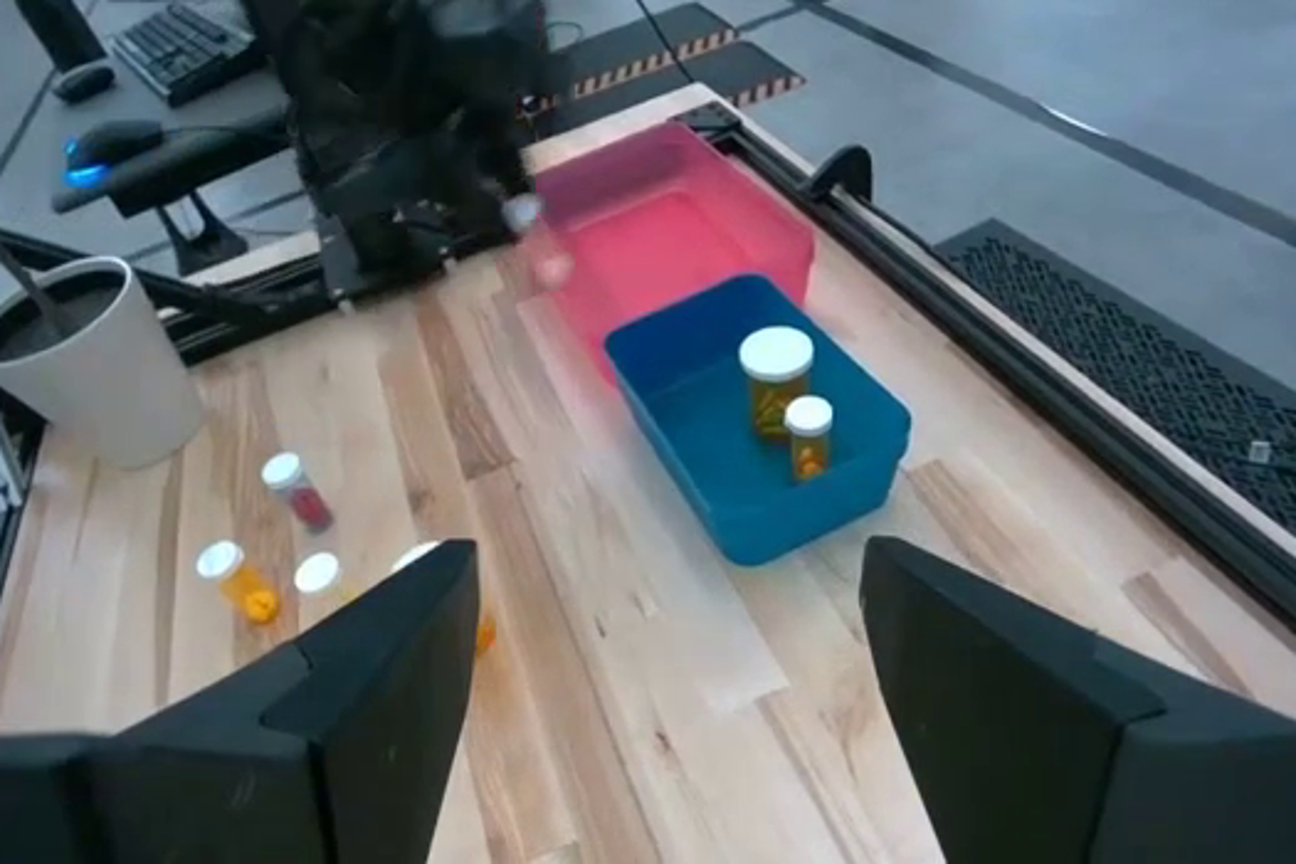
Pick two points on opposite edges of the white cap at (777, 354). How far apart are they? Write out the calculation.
Real span ≈ 4.6 cm
Opposite edges: (739, 354), (813, 354)
Apparent span = 813 - 739 = 74 px
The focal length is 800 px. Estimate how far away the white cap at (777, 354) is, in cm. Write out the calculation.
Depth = focal length * real span / apparent span = 800 * 4.6 / 74 = 49.7 cm
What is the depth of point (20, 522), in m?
0.677
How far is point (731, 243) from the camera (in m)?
0.723
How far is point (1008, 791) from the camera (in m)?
0.071
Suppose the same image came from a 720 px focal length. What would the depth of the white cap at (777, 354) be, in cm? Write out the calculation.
Depth = focal length * real span / apparent span = 720 * 4.6 / 74 = 44.8 cm
